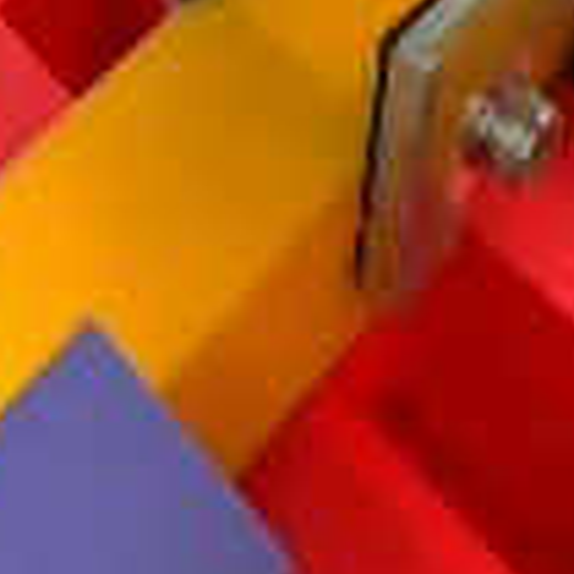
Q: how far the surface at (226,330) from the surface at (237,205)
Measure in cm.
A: Approx. 1.4 cm
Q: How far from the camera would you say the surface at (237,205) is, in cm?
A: Approx. 11.7 cm
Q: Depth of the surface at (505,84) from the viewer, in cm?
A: Approx. 11.3 cm
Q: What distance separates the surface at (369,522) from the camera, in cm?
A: Approx. 13.3 cm
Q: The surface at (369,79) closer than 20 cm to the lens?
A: Yes
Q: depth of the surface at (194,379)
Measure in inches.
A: Approx. 4.3 in
